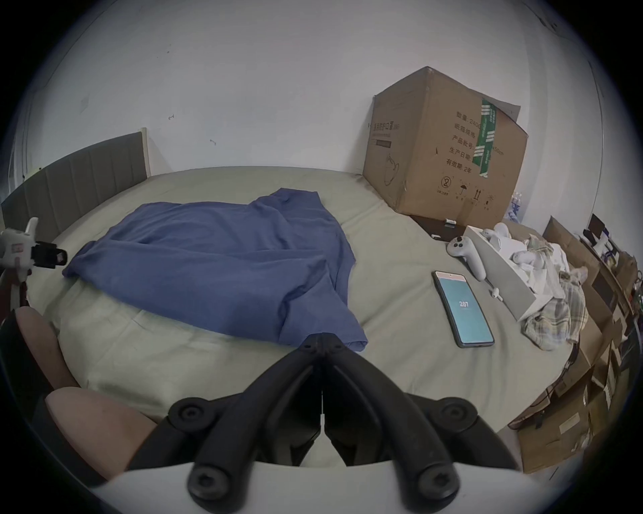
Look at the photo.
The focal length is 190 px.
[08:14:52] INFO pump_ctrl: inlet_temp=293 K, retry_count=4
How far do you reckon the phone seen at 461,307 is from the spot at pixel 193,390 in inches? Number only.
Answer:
14.9
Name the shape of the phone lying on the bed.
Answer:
A rounded rectangle
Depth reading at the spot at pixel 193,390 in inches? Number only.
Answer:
5.0
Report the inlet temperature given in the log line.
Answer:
293 K
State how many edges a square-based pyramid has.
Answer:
Eight edges
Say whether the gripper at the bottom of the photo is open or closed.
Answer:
The gripper is closed, or very nearly so, with its jaws together.
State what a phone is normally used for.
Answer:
It is normally used for making calls, sending messages and running apps.
